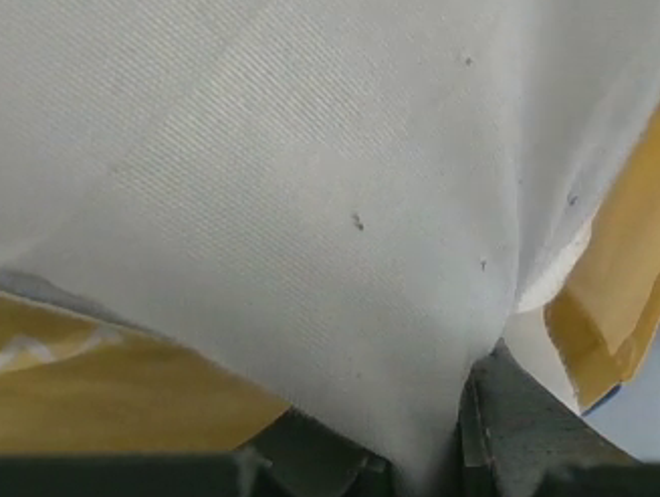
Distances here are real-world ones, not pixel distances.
Going straight from the point at (23,51) to the point at (87,100) covers 0.9 cm.
The z-distance from the camera to the point at (87,100) is 8.9 cm.
Along the camera's viewing axis, the point at (443,35) is 10.3 cm out.
The estimated depth of the point at (414,182) from the camera is 9.8 cm.
Measured point to point, the point at (394,312) and the point at (443,35) are 3.7 cm apart.
The point at (23,51) lies at roughly 9.0 cm from the camera.
The point at (325,259) is at a depth of 9.2 cm.
